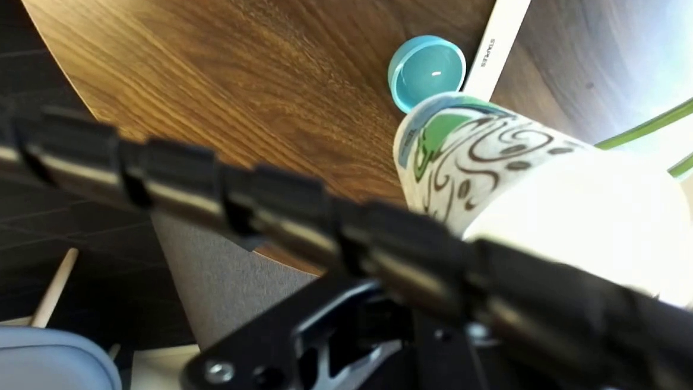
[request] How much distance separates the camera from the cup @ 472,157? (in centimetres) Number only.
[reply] 15.4
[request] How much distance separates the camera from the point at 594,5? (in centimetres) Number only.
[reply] 38.8
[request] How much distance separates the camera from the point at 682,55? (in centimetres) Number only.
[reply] 44.4
